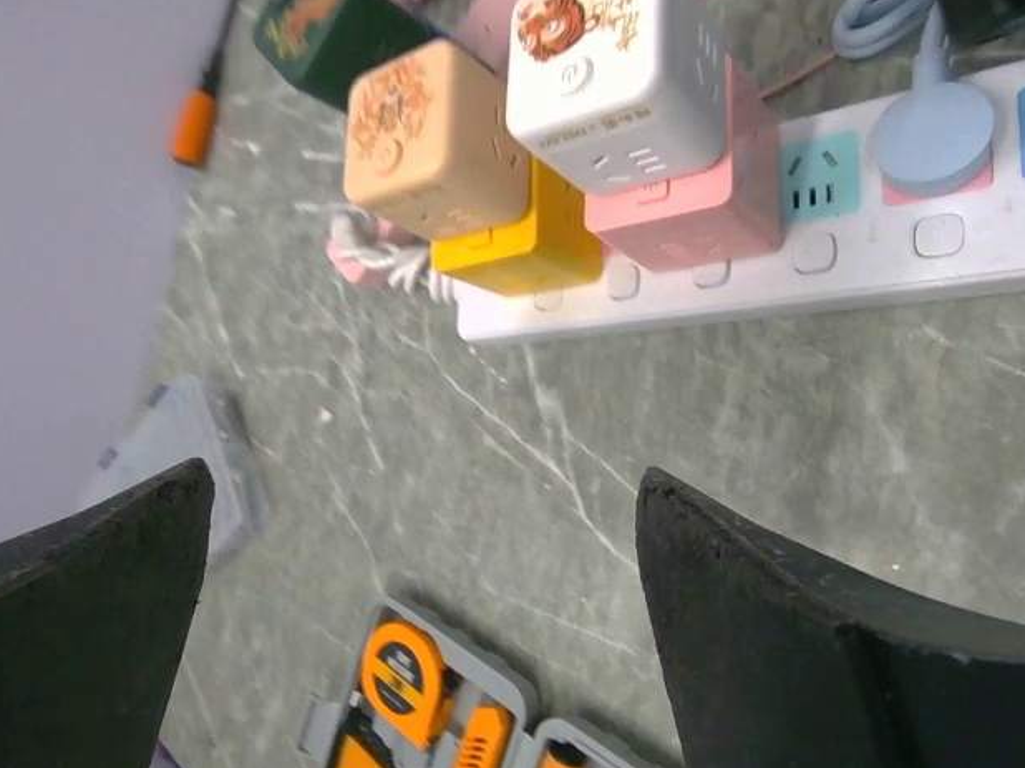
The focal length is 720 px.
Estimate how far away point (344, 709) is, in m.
0.440
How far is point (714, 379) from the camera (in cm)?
33.8
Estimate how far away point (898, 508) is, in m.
0.285
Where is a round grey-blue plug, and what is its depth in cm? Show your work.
Position in the image: (936, 128)
Edge pixels: (933, 85), (933, 196)
Size in pixels = 196 - 85 = 111 px
Physical size ≈ 3.9 cm
Depth = focal length * physical size / size in pixels = 720 * 3.9 / 111 = 25.3 cm
